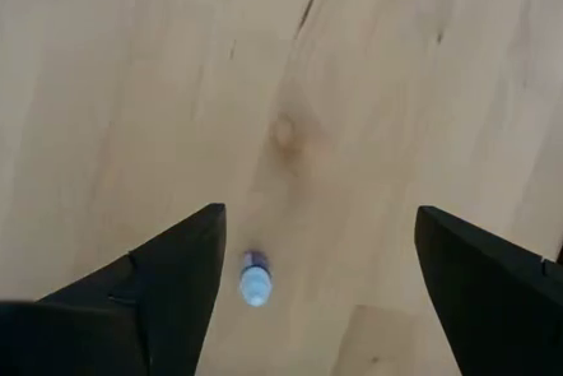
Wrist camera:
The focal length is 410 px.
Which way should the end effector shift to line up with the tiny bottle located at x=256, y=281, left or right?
left

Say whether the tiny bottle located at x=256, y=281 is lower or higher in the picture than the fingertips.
lower

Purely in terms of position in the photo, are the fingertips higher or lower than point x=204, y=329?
higher

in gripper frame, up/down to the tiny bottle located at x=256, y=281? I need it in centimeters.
10.0 cm down

